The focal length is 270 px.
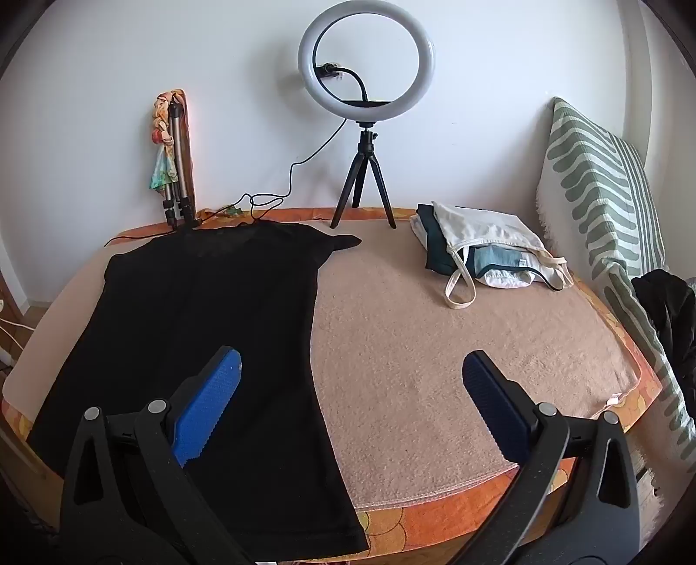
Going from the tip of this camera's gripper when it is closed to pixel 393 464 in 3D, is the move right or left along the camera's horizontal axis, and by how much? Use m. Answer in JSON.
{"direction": "right", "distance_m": 0.037}

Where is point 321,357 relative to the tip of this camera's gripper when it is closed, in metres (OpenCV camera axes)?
(-0.030, 0.052, 0.149)

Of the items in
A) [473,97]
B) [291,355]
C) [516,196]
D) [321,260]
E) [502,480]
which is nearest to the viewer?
[502,480]

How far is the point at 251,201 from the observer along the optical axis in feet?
2.009

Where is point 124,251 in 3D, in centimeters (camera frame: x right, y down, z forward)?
(-53.8, -5.5, 47.6)

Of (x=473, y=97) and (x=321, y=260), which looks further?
(x=473, y=97)

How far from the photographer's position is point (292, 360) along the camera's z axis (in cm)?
26.2

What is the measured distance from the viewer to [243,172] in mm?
569

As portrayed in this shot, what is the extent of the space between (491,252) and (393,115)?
294 millimetres

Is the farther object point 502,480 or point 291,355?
point 291,355

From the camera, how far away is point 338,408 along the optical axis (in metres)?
0.229

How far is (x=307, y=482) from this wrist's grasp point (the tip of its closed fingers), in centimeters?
13.6

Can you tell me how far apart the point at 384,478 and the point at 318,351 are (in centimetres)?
15.4

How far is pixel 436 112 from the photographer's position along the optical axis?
1.714ft

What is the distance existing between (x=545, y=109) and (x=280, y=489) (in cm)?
94.9

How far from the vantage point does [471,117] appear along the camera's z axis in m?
0.529

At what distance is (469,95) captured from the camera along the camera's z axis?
0.494 metres

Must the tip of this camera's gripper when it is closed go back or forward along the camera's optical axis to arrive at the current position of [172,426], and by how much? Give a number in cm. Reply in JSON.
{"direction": "back", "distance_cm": 7.6}

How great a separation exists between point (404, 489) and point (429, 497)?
2.4 cm

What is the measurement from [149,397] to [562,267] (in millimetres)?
653

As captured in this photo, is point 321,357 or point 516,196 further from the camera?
point 516,196

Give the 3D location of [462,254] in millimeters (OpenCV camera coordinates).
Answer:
(174, -31, 385)

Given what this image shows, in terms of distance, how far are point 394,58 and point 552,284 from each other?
1.846ft

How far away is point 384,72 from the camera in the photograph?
456mm

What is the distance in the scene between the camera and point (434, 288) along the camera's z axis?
1.258ft

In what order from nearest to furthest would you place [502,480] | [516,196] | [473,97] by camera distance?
1. [502,480]
2. [473,97]
3. [516,196]

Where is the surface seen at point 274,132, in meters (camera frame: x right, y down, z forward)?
(-0.166, -0.317, 0.523)
